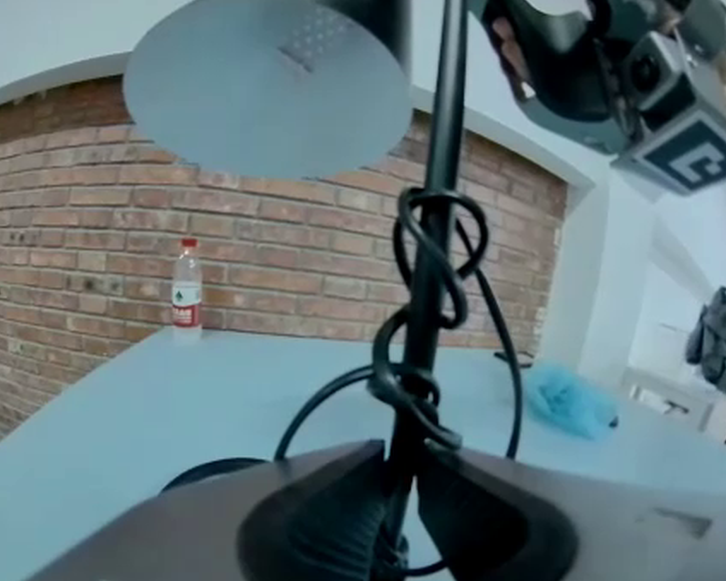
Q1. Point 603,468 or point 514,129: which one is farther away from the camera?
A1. point 514,129

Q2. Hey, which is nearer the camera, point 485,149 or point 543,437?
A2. point 543,437

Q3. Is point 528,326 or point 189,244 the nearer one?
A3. point 189,244

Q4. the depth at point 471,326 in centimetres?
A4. about 77.8 cm

